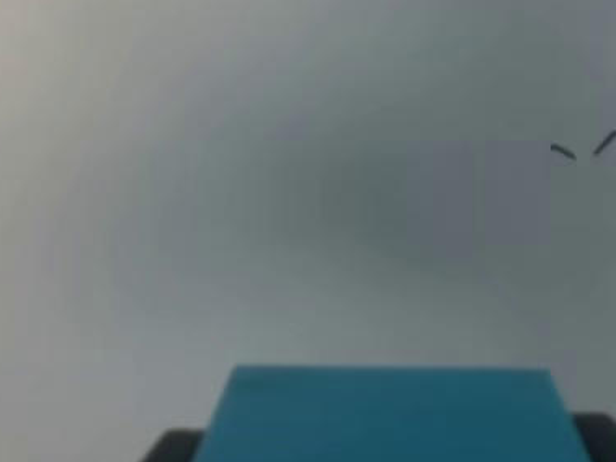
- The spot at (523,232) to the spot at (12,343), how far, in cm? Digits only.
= 11.7
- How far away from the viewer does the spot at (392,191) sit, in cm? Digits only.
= 22.0
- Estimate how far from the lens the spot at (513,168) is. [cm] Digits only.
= 22.2
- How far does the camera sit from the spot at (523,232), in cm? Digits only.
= 22.8
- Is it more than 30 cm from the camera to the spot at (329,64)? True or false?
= False.
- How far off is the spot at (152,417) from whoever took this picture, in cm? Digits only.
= 23.3
